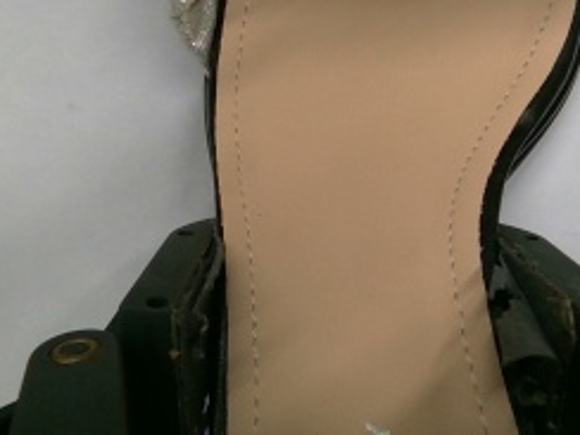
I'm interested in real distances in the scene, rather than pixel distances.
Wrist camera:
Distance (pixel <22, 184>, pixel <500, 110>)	11.1 cm
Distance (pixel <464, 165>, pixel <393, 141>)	1.3 cm
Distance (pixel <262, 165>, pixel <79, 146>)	6.3 cm
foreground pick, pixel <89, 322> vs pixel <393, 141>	pixel <393, 141>
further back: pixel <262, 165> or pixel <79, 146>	pixel <79, 146>
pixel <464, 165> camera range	8.6 cm
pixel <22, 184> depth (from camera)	13.0 cm
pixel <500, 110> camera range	8.7 cm
